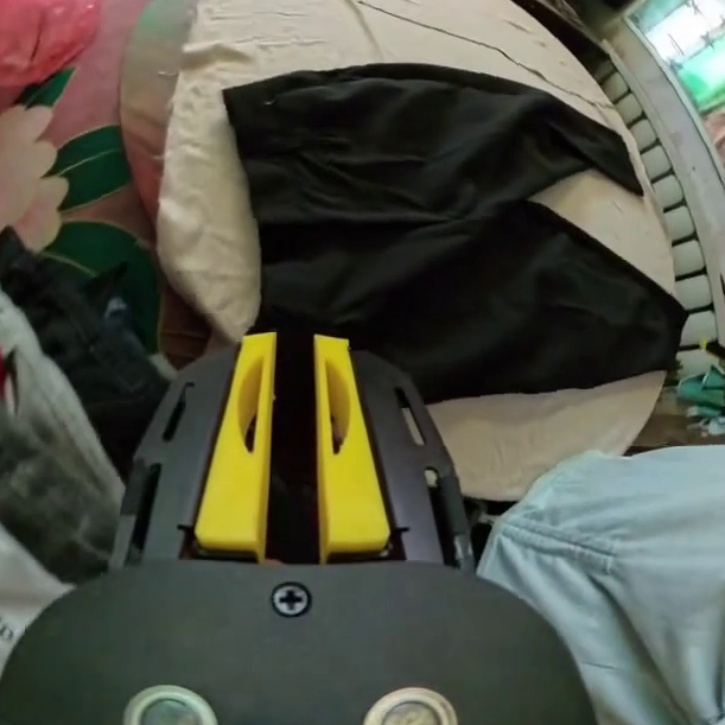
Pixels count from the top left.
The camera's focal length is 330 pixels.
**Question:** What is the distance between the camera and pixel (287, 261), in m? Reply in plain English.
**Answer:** The camera sees pixel (287, 261) at a depth of 0.355 m.

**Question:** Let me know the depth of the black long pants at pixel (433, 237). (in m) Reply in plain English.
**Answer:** The black long pants at pixel (433, 237) is at a depth of 0.411 m.

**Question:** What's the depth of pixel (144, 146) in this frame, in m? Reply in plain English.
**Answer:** The distance from the camera to pixel (144, 146) is 0.290 m.

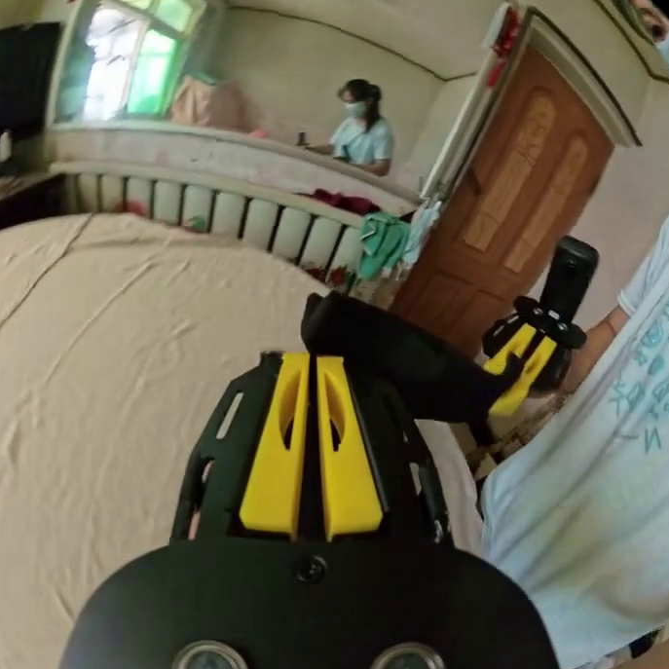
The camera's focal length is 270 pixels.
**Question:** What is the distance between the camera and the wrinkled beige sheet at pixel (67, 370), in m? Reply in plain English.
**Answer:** The camera sees the wrinkled beige sheet at pixel (67, 370) at a depth of 0.263 m.

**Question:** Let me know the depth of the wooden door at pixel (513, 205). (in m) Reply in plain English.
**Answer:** The wooden door at pixel (513, 205) is at a depth of 1.324 m.

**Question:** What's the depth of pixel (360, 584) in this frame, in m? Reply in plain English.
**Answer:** The distance from the camera to pixel (360, 584) is 0.040 m.

